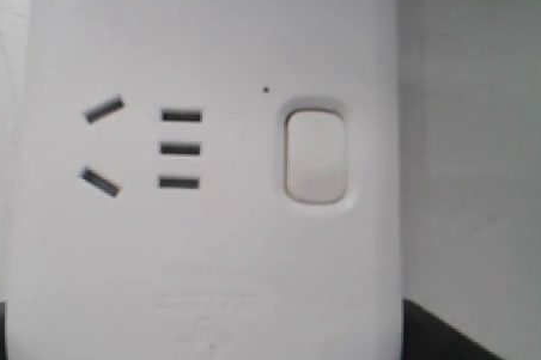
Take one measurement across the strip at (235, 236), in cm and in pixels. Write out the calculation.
Physical span ≈ 6.9 cm
Edges: (11, 236), (400, 236)
Span in pixels = 400 − 11 = 389 px
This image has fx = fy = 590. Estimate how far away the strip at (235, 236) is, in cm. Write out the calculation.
Distance = focal length × physical span ÷ span in pixels = 590 × 6.9 ÷ 389 = 10.5 cm
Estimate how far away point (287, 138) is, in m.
0.11
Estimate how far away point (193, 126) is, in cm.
10.5
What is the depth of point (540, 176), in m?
0.14
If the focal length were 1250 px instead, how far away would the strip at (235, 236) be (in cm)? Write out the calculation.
Distance = focal length × physical span ÷ span in pixels = 1250 × 6.9 ÷ 389 = 22.2 cm
